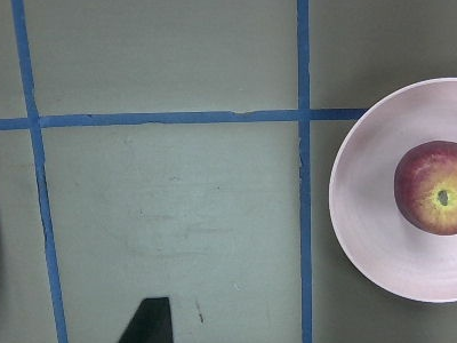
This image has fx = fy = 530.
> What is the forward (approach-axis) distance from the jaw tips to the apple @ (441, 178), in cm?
about 25.5 cm
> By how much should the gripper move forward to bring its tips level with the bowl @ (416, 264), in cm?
about 32.1 cm
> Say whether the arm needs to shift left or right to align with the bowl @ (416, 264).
right
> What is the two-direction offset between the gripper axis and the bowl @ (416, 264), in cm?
right 9.5 cm, down 10.7 cm
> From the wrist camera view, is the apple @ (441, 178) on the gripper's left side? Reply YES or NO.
NO
